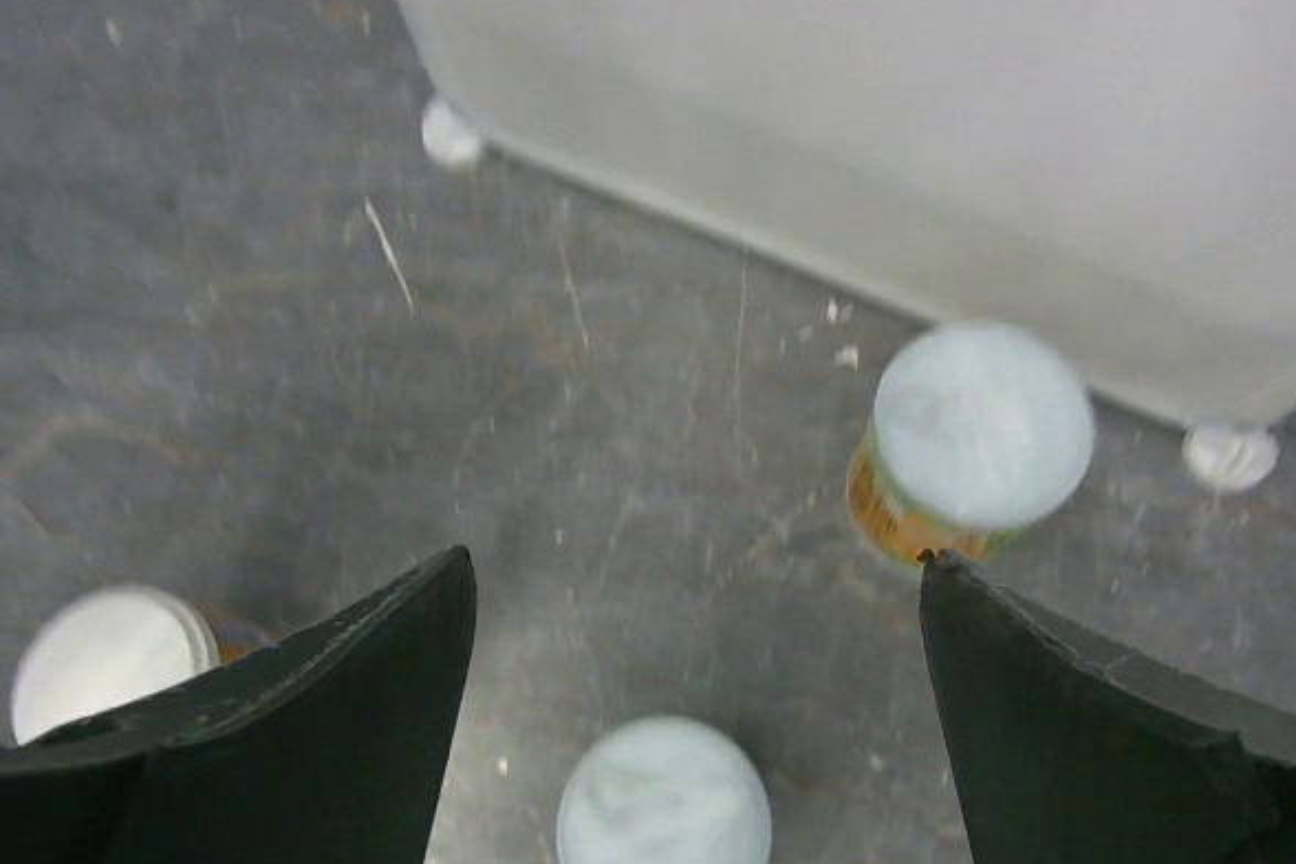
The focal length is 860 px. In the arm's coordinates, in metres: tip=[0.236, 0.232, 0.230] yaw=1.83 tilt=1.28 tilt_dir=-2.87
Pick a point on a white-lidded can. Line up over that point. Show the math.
White-lidded can: pixel (111, 660)
Spot straight below the gripper: (724, 724)
Gap right in the picture: about -0.206 m
Gap up in the picture: about 0.013 m
Picture right, in the arm's axes = (cos(yaw), sin(yaw)) = (cos(1.83), sin(1.83)) = (-0.256, 0.967)
Picture up, in the arm's axes = (-sin(yaw), cos(yaw)) = (-0.967, -0.256)
Move = gap right * picture right + gap up * picture up = -0.206 * (-0.256, 0.967) + 0.013 * (-0.967, -0.256) = (0.040, -0.203) m
Goal = tip + move = (0.236, 0.232) + (0.040, -0.203) = (0.276, 0.029) m
Length of the move = sqrt(0.040^2 + (-0.203)^2) = 0.207 m
Lined up before the move (within 0.02 m)? 0.207 >= 0.02, so no
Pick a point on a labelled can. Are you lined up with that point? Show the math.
Labelled can: pixel (981, 439)
Spot straight below the gripper: (724, 724)
Gap right in the picture: about 0.090 m
Gap up in the picture: about 0.082 m
Picture right, in the arm's axes = (cos(yaw), sin(yaw)) = (cos(1.83), sin(1.83)) = (-0.256, 0.967)
Picture up, in the arm's axes = (-sin(yaw), cos(yaw)) = (-0.967, -0.256)
Move = gap right * picture right + gap up * picture up = 0.090 * (-0.256, 0.967) + 0.082 * (-0.967, -0.256) = (-0.102, 0.066) m
Goal = tip + move = (0.236, 0.232) + (-0.102, 0.066) = (0.134, 0.298) m
Length of the move = sqrt((-0.102)^2 + 0.066^2) = 0.121 m
Lined up (within 0.02 m)? 0.121 >= 0.02, so no
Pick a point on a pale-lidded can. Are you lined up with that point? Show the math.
Pale-lidded can: pixel (662, 832)
Spot straight below the gripper: (724, 724)
Gap right in the picture: about -0.019 m
Gap up in the picture: about -0.040 m
Picture right, in the arm's axes = (cos(yaw), sin(yaw)) = (cos(1.83), sin(1.83)) = (-0.256, 0.967)
Picture up, in the arm's axes = (-sin(yaw), cos(yaw)) = (-0.967, -0.256)
Move = gap right * picture right + gap up * picture up = -0.019 * (-0.256, 0.967) + (-0.040) * (-0.967, -0.256) = (0.044, -0.008) m
Goal = tip + move = (0.236, 0.232) + (0.044, -0.008) = (0.280, 0.224) m
Length of the move = sqrt(0.044^2 + (-0.008)^2) = 0.045 m
Lined up (within 0.02 m)? 0.045 >= 0.02, so no
